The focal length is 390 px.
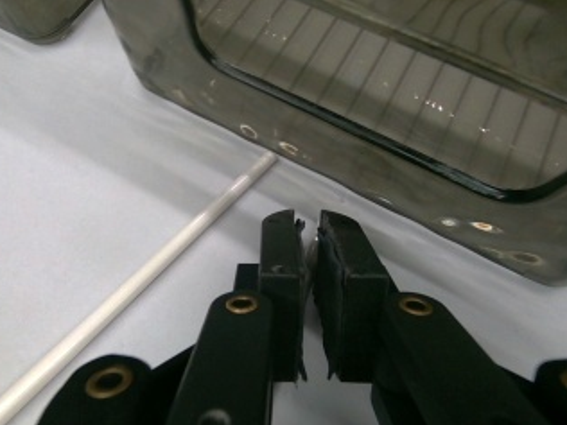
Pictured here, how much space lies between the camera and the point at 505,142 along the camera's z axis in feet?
0.242

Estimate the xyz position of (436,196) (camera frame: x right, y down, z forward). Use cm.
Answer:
(3.8, -0.4, 9.8)

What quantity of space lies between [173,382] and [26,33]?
0.133 m

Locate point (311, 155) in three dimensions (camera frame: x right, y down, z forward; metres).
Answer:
(0.008, -0.016, 0.111)

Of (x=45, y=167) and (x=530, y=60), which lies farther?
(x=45, y=167)

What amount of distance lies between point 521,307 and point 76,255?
0.126m

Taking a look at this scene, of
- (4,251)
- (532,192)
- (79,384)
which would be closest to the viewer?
(79,384)

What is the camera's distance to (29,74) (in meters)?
0.130

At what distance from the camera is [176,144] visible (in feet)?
0.403

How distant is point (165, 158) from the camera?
121 millimetres

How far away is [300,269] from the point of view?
0.235ft

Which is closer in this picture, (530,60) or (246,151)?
(530,60)

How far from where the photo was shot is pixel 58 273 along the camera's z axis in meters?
0.108

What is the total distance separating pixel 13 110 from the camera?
0.410ft

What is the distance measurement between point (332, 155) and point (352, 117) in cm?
1.6

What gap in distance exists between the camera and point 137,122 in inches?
4.91

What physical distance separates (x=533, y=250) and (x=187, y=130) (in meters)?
0.103

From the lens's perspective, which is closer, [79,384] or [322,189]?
[79,384]

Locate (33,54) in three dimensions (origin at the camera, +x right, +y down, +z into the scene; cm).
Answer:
(-8.8, -5.6, 13.2)

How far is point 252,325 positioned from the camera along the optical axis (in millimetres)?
61

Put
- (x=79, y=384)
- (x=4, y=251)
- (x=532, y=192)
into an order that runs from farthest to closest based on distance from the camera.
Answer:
1. (x=4, y=251)
2. (x=532, y=192)
3. (x=79, y=384)

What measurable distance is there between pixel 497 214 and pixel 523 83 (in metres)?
0.039
